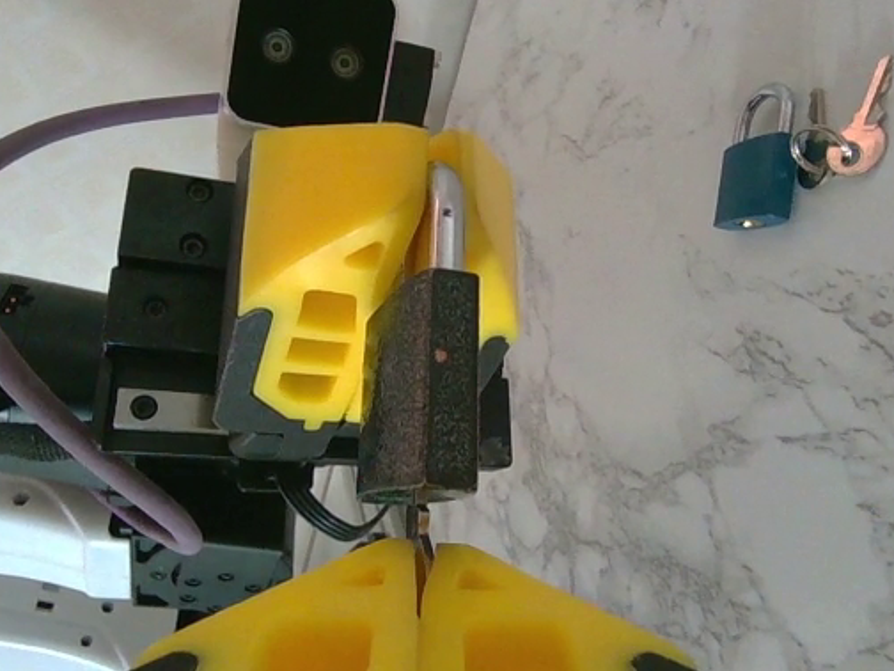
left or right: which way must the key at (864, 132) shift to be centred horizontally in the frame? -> left
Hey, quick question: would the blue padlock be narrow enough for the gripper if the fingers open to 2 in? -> yes
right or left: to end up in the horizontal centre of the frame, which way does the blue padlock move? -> left
